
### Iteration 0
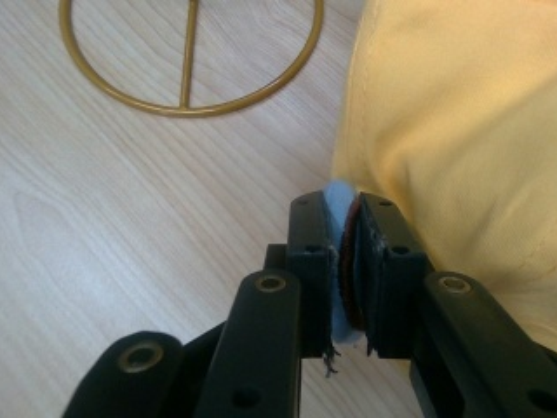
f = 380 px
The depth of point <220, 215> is 205 mm.
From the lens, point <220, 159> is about 213 mm away.

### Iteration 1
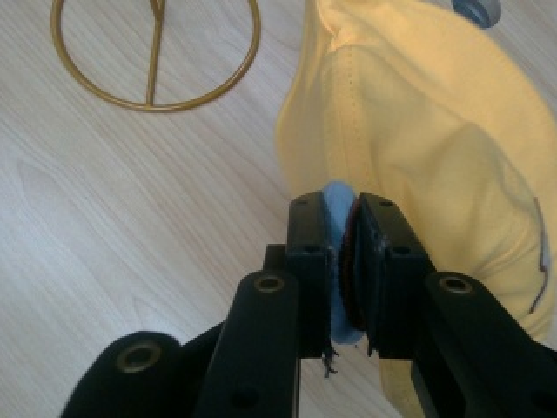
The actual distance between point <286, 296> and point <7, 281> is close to 270 mm.
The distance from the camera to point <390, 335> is 79 mm.
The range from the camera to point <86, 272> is 269 mm.
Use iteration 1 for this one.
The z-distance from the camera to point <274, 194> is 290 mm.

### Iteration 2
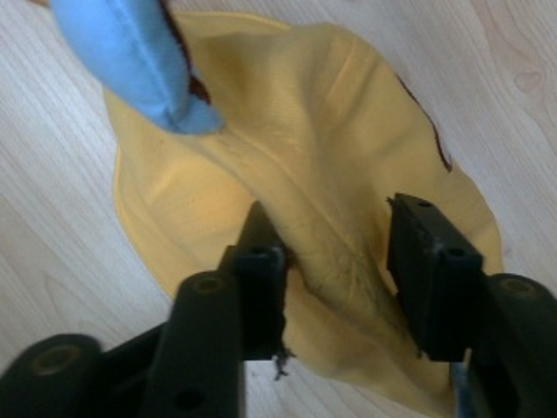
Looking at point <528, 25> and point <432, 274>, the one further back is point <528, 25>.

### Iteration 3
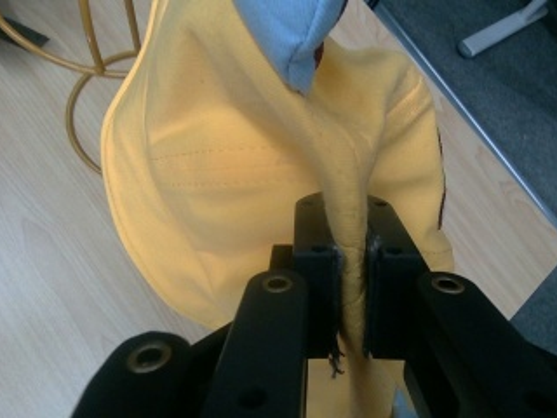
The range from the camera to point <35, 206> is 357 mm.
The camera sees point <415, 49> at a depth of 1298 mm.
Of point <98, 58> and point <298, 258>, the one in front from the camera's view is point <298, 258>.

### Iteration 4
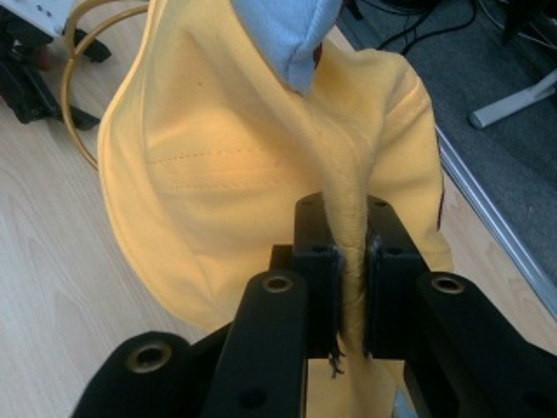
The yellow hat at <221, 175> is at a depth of 133 mm.
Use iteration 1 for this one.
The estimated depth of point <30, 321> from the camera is 261 mm.
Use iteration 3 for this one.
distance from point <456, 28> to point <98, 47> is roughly 1385 mm
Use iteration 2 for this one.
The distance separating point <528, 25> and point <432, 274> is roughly 201 mm.
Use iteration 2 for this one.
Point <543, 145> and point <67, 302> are 284 mm apart.
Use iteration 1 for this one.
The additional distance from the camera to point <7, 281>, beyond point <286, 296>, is 196 mm.
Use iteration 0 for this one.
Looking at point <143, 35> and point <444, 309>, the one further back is point <143, 35>.
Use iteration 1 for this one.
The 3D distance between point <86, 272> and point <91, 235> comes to 25 mm.
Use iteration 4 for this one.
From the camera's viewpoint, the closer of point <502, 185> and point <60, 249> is point <60, 249>.
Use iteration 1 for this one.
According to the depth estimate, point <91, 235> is 274 mm from the camera.
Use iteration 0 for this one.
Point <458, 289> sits 71 mm from the camera.
